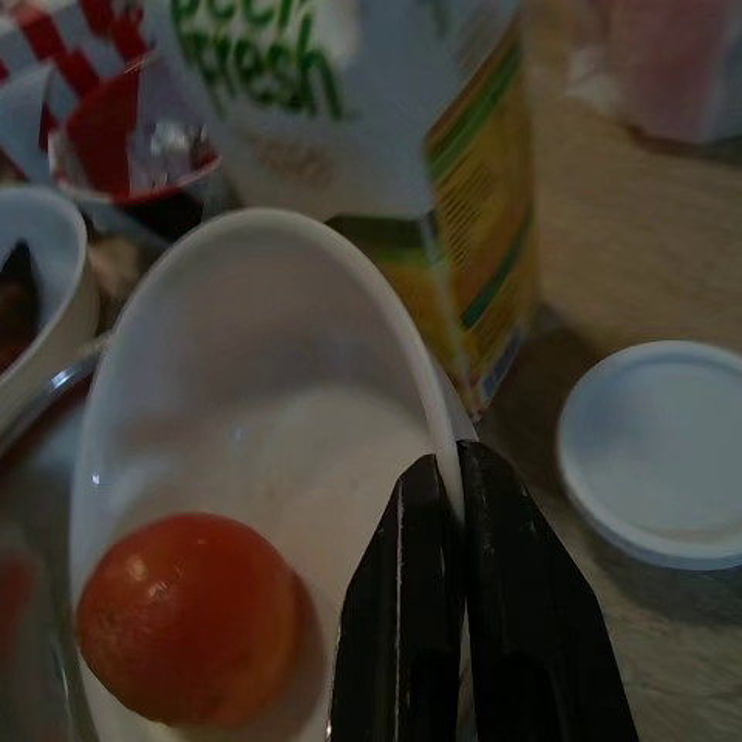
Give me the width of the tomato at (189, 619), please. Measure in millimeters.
52 mm
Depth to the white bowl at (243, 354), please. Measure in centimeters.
16.9 cm
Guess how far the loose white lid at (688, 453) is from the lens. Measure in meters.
0.185 m
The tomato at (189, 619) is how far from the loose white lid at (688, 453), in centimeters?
14.4 cm
